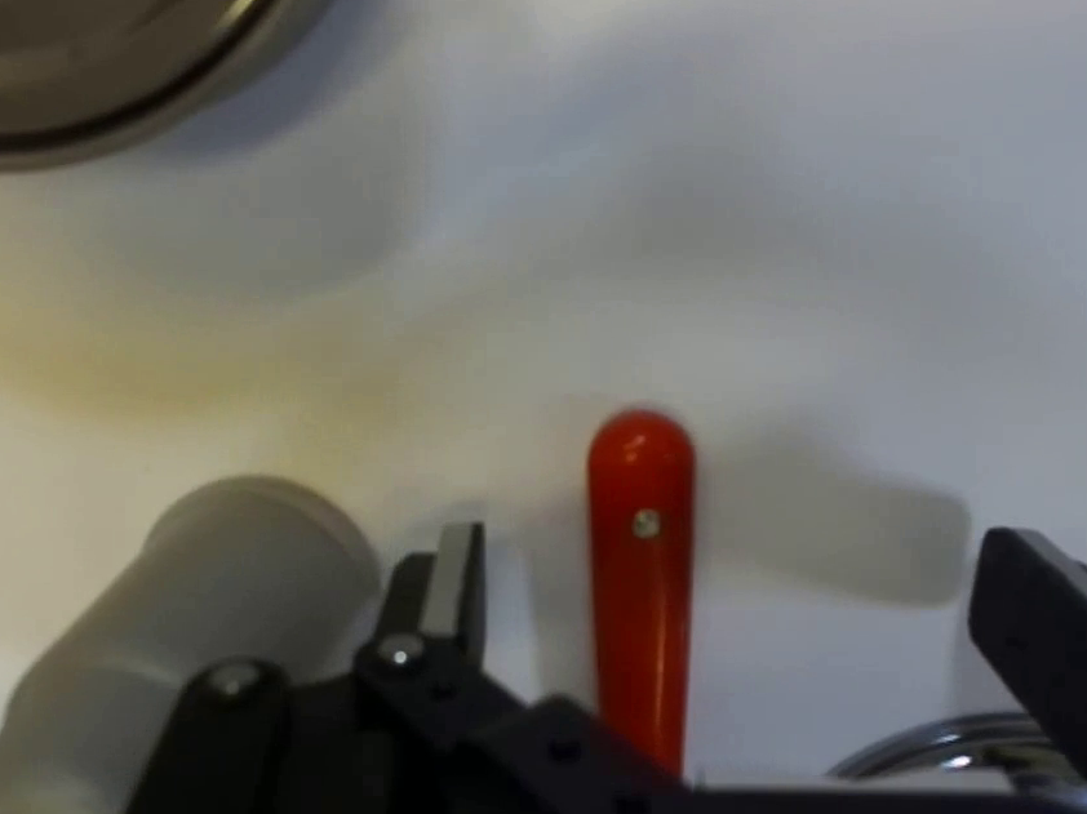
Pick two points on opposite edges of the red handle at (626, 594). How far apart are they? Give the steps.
Physical size ≈ 1.7 cm
Opposite edges: (591, 594), (691, 594)
Size in pixels = 691 − 591 = 100 px
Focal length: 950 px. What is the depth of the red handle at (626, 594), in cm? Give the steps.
Distance = focal length × physical size / size in pixels = 950 × 1.7 / 100 = 16.1 cm
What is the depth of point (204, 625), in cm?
13.5
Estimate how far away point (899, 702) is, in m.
0.177
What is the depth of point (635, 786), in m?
0.087
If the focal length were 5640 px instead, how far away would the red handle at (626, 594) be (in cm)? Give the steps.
Distance = focal length × physical size / size in pixels = 5640 × 1.7 / 100 = 95.9 cm
